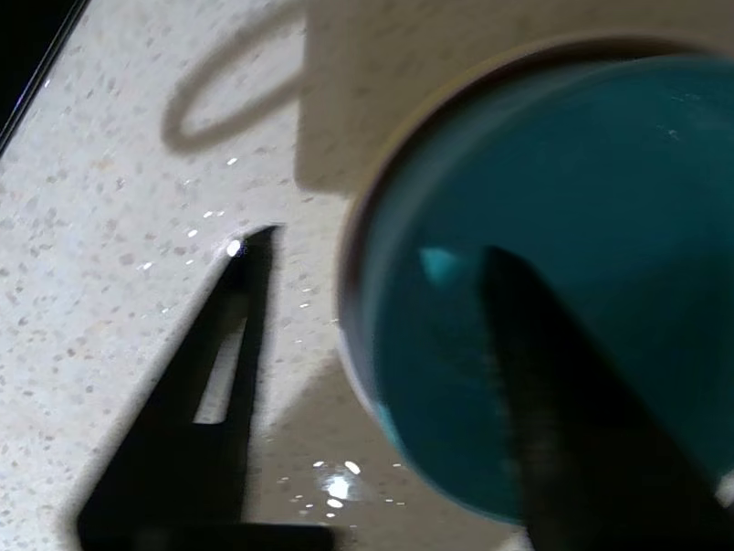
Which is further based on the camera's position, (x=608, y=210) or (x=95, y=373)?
(x=95, y=373)

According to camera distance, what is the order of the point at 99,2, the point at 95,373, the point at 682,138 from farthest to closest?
1. the point at 95,373
2. the point at 99,2
3. the point at 682,138

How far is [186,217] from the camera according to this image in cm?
19.3

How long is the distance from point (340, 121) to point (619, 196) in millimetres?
93

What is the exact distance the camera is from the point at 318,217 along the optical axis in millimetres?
196

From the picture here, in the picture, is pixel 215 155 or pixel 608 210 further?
pixel 215 155

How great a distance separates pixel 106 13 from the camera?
17.0 centimetres

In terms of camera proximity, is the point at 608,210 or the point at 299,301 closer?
the point at 608,210

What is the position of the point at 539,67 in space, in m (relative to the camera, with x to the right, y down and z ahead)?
(0.050, -0.062, 0.180)

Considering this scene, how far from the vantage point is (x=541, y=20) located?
0.583 ft

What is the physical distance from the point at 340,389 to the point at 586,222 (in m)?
0.124

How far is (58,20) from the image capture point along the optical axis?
0.549ft

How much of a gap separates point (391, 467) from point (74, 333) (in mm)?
131

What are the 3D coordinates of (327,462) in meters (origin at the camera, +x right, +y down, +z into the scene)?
(-0.016, 0.074, 0.233)

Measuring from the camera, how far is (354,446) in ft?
0.758

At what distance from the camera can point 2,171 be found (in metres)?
0.185

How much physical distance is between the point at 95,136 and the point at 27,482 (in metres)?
0.146

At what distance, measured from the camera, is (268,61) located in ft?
0.581

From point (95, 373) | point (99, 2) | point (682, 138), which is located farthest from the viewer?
point (95, 373)

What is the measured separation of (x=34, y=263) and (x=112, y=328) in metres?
0.035

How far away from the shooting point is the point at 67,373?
21.3 cm

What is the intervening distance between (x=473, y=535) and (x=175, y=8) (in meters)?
0.227

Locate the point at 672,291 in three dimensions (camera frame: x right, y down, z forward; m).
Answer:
(0.062, 0.003, 0.125)
